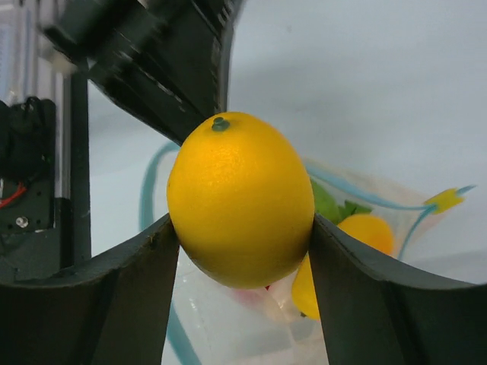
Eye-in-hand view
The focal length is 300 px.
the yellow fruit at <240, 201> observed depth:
11.0 centimetres
